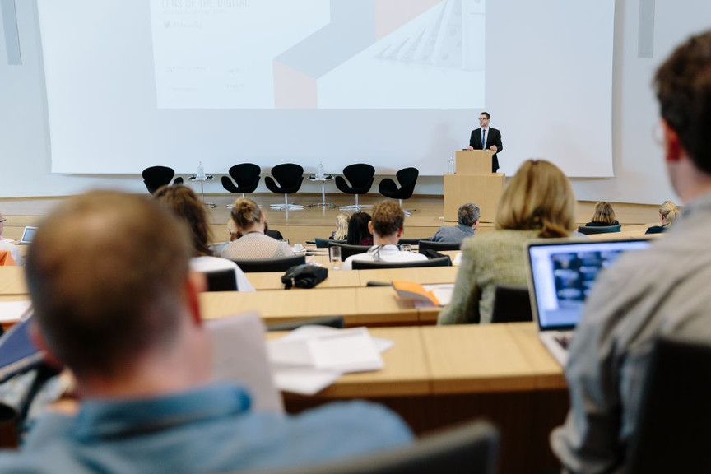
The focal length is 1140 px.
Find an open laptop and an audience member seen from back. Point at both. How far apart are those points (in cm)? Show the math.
Open laptop: at (567, 283), depth ≈ 278.9 cm
Audience member seen from back: at (504, 246), depth ≈ 324.0 cm
Offset across the image ≈ 15.4 cm
Depth offset = 324.0 - 278.9 = 45.1 cm
Distance = √(offset across the image² + depth offset²) = √(15.4² + 45.1²) = 47.7 cm
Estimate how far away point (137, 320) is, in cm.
170.3
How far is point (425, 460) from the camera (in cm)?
166.4
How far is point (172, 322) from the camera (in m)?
1.739
